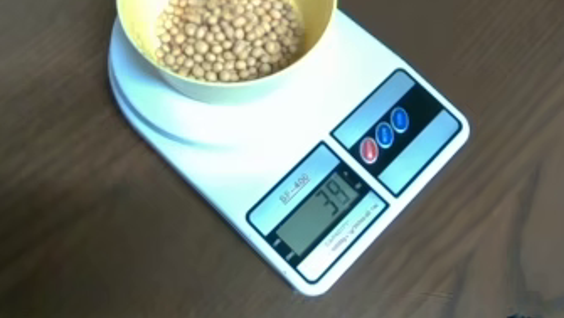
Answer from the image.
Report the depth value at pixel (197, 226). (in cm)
It's about 32.7 cm away.
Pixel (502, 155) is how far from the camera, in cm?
35.8 cm, roughly.
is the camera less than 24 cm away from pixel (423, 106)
Nope.
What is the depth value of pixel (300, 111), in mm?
It's 333 mm away.
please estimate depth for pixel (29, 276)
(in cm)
Approximately 30.8 cm.
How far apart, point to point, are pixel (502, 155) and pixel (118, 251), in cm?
~24.7 cm
